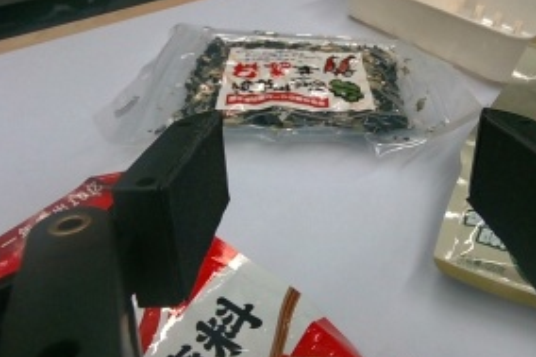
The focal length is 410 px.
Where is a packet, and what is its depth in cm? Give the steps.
Location: (301, 85)
Endpoints: (132, 83), (472, 97)
Span in pixels = √((472 - 132)² + (97 - 83)²) = 340 px
Real span ≈ 27.2 cm
Depth = focal length · real span / span in pixels = 410 · 27.2 / 340 = 32.8 cm
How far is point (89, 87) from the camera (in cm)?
33.6
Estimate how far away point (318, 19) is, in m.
0.467
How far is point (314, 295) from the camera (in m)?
0.210
